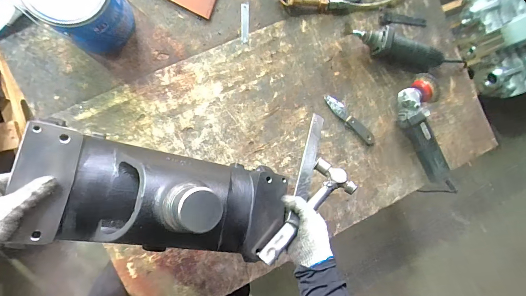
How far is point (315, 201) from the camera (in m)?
0.502
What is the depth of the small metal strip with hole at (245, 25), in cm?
73.9
